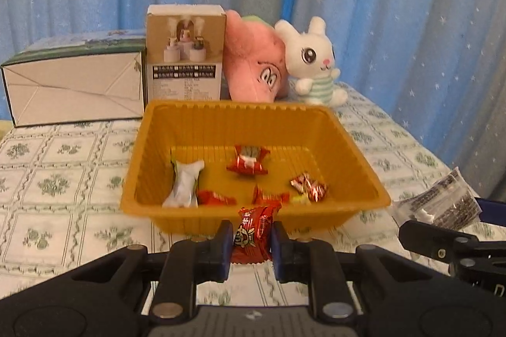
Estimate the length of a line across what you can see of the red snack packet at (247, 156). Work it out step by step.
Real size ≈ 3.8 cm
Opposite edges: (246, 174), (249, 146)
Apparent size = √((249 − 246)² + (174 − 146)²) = 28 px
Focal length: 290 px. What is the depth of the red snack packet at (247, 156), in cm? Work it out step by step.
Depth = focal length × real size / apparent size = 290 × 3.8 / 28 = 39.4 cm
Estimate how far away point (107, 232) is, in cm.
28.8
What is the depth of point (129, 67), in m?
0.431
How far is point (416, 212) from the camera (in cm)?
16.6
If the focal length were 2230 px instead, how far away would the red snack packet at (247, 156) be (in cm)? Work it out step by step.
Depth = focal length × real size / apparent size = 2230 × 3.8 / 28 = 302.6 cm
